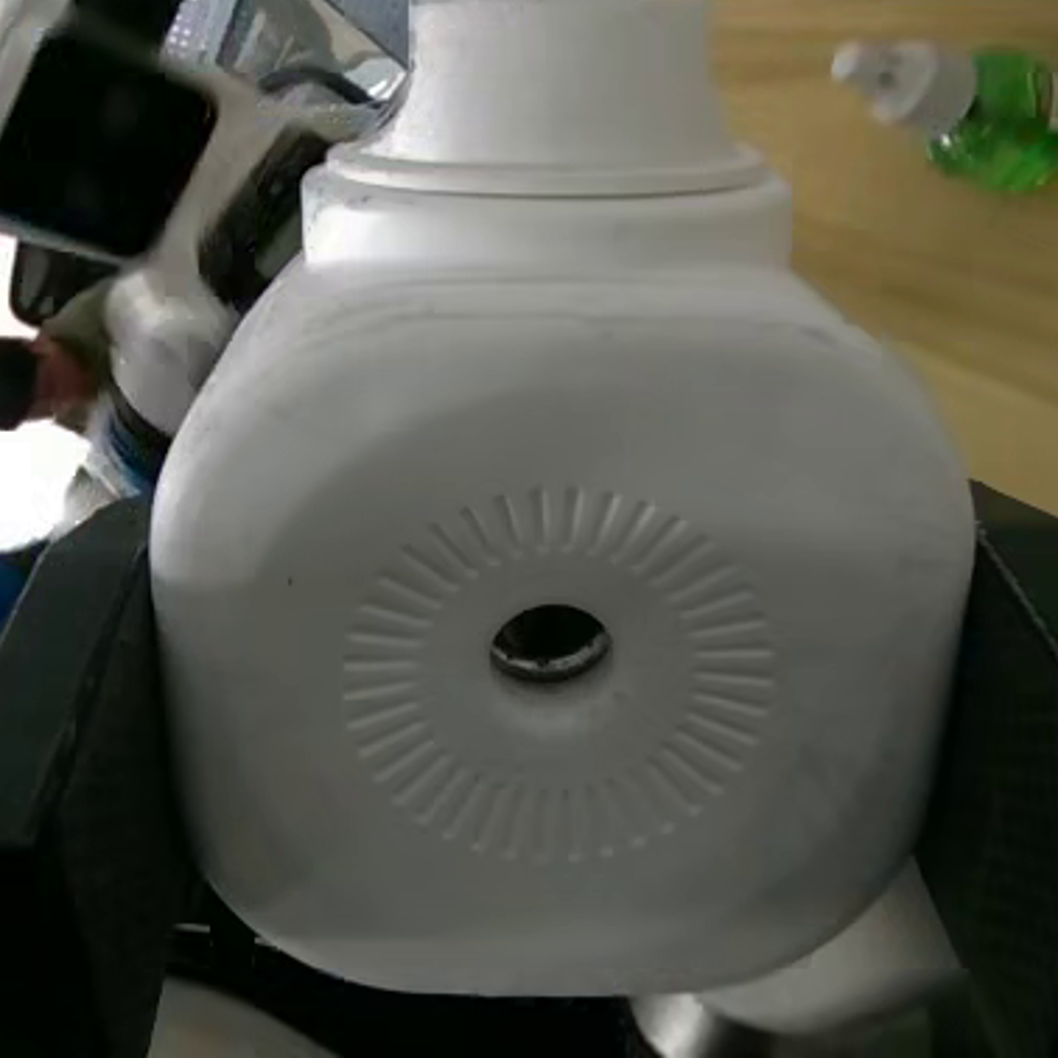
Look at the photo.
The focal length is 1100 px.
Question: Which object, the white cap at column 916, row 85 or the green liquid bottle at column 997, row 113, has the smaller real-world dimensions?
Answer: The white cap.

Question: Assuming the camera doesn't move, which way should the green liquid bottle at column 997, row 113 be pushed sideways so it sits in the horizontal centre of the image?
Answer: Left.

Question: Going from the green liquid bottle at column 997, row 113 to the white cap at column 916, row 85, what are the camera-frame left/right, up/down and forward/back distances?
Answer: Left: 3.0 centimetres, up: 0.6 centimetres, back: 0.9 centimetres.

